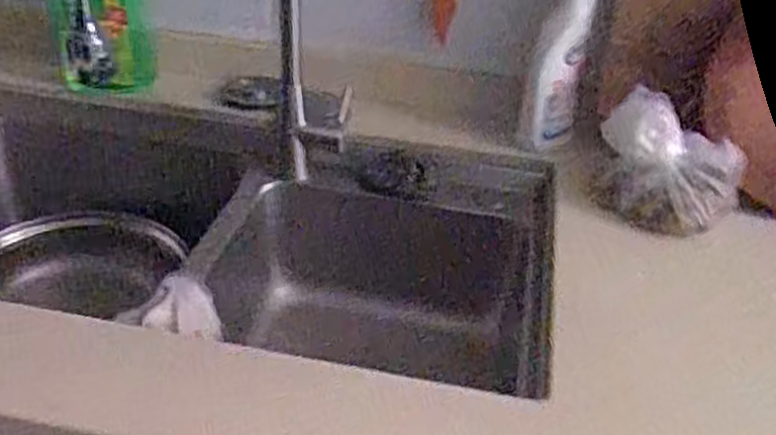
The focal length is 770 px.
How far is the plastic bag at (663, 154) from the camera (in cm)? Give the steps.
Edges: (664, 93), (665, 235)
Physical size ≈ 13.8 cm
Size in the image = sqrt((665 - 664)^2 + (235 - 93)^2) = 142 px
Distance = focal length * physical size / size in the image = 770 * 13.8 / 142 = 74.8 cm
